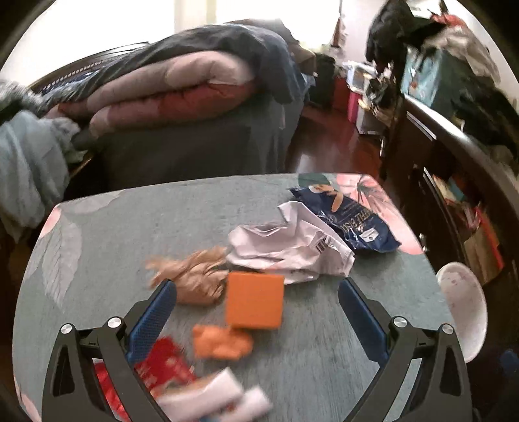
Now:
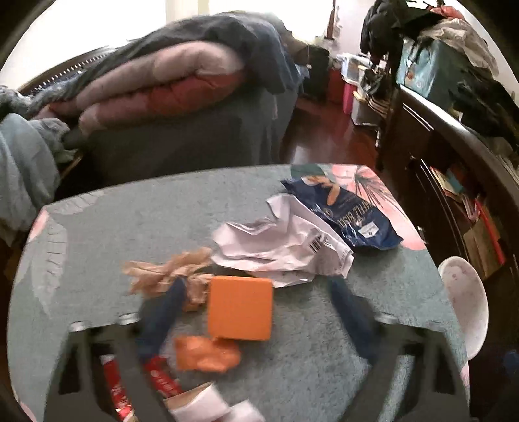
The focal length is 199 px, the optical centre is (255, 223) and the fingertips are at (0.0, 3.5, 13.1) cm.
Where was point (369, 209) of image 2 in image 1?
[370, 216]
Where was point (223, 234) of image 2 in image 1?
[237, 236]
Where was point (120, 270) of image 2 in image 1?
[138, 267]
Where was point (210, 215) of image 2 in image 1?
[223, 218]
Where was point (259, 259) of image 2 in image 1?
[269, 258]
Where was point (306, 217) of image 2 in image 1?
[312, 221]
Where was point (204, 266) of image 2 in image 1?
[219, 263]
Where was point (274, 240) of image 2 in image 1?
[283, 242]
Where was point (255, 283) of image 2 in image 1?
[269, 279]
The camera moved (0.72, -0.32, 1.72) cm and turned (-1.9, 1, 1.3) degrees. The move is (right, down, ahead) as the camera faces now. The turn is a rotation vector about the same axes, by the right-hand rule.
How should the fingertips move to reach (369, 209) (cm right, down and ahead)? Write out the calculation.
Same point in image 1: (370, 216)
Lens distortion: too large to triangulate
Depth: about 18.6 cm
Right of the camera: about 12.0 cm
Down from the camera: about -1.5 cm
From the fingertips = (right, down, depth) - fingertips = (12.0, -1.5, 18.6) - (0.0, 3.5, 13.1) = (12.0, -5.0, 5.5) cm
Between the fingers? no
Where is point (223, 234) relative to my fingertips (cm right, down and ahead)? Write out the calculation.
Same point in image 1: (237, 236)
Lens distortion: small
Corrected for the turn = (237, 236) rotated by (1.9, -1, -1.3) degrees = (234, 230)
Shift in x = 234 - 223 = 11 px
Pixels from centre = 234 - 255 = -21 px
Depth = (focal length * move right - pixels from centre * move ahead) / shift = (199 * 0.72 - (-21) * 1.72) / 11 = (143.28 - (-36.12)) / 11 = 179.4 / 11 = 16.3 cm
Right of the camera = (x - centre x) * depth / focal length = (223 - 255) * 16.3 / 199 = -2.6 cm
Down from the camera = (y - centre y) * depth / focal length = (234 - 223) * 16.3 / 199 = 0.9 cm
From the fingertips = (right, down, depth) - fingertips = (-2.6, 0.9, 16.3) - (0.0, 3.5, 13.1) = (-2.6, -2.6, 3.2) cm
Between the fingers? no
